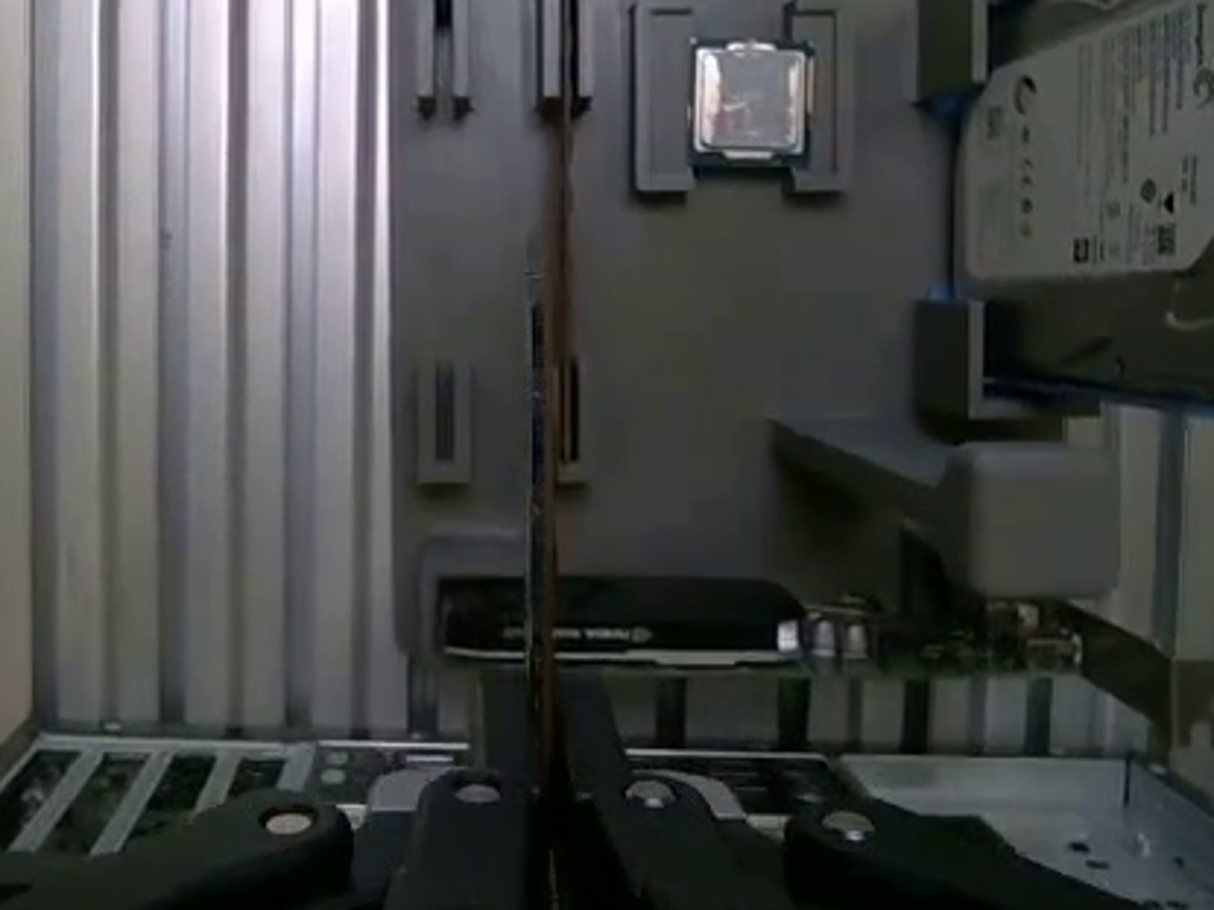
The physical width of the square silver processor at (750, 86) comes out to 3.3 centimeters.
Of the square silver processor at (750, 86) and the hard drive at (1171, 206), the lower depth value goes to the hard drive.
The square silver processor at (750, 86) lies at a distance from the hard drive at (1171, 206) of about 12.0 centimeters.
